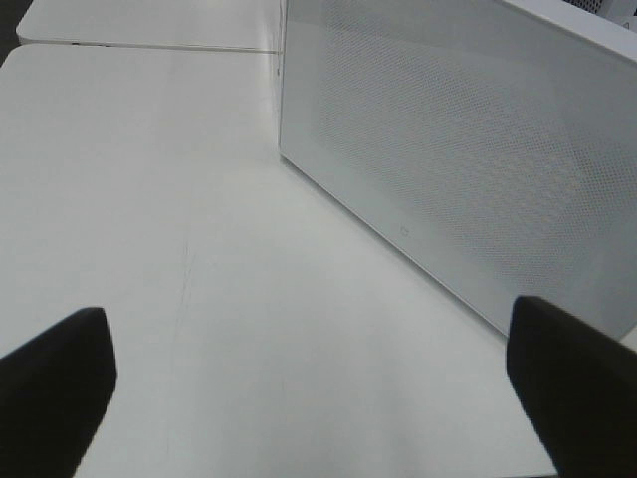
Is the spot at pixel (483, 92) in excess of 400 millimeters from the lens? True or false?
False.

What's the distance between the spot at pixel (64, 410) and the spot at pixel (483, 92)? Tell me briefly.
Looks like 291 millimeters.

Depth reading at the spot at pixel (278, 152)? Tell me briefly.
558 millimeters, roughly.

